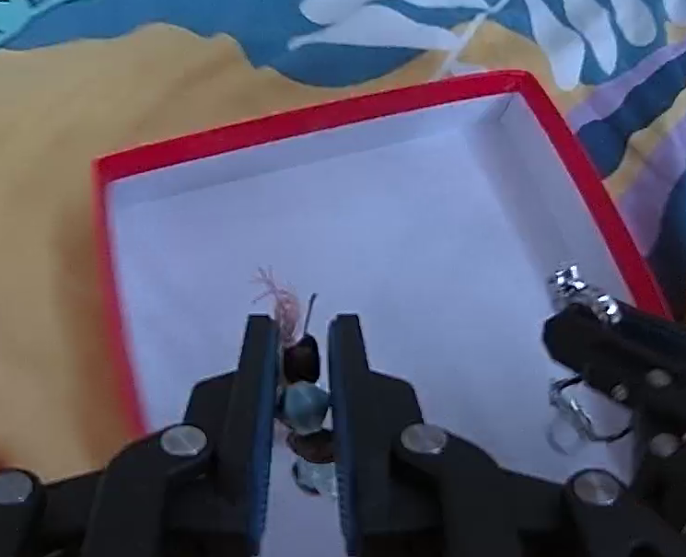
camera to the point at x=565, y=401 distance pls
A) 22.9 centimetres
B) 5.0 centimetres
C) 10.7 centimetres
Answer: A) 22.9 centimetres
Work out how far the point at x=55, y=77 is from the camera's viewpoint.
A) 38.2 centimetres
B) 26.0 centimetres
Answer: B) 26.0 centimetres
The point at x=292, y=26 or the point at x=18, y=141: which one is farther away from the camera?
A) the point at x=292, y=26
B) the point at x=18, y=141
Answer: A) the point at x=292, y=26
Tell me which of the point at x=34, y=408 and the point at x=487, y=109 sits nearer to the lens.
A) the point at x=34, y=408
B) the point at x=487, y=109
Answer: A) the point at x=34, y=408
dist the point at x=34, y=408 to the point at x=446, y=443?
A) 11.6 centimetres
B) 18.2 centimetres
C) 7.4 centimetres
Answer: B) 18.2 centimetres
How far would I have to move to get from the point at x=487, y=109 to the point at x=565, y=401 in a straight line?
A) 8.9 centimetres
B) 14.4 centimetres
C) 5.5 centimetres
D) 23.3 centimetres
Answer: B) 14.4 centimetres
